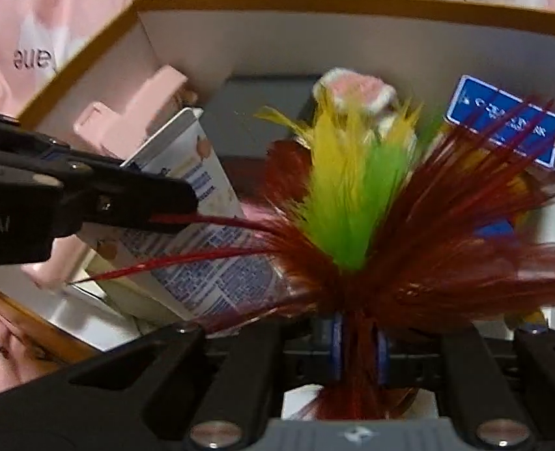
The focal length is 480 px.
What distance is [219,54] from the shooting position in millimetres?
315

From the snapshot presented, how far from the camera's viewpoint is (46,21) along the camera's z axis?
40.8 centimetres

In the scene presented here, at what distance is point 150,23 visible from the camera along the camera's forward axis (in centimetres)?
31.9

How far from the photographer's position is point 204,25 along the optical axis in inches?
11.80

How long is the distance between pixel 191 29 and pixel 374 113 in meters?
0.146

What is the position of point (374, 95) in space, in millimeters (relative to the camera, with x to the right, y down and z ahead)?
(51, -69, 252)

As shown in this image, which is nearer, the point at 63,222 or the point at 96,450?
the point at 96,450

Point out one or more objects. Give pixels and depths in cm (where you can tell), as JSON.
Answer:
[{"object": "open cardboard box", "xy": [370, 4], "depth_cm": 23.6}, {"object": "feather shuttlecock", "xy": [362, 214]}]

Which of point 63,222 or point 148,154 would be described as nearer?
point 63,222

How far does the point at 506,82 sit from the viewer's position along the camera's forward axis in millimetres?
234

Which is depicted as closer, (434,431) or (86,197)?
(434,431)

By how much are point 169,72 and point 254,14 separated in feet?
0.265

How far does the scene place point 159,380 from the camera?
7.3 cm

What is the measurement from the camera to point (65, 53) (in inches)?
15.55

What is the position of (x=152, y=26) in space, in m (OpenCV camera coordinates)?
(-0.094, -0.138, 0.321)

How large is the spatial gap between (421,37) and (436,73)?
0.079 ft

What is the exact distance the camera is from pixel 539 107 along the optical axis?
23.4 centimetres

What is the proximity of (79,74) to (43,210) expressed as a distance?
219mm
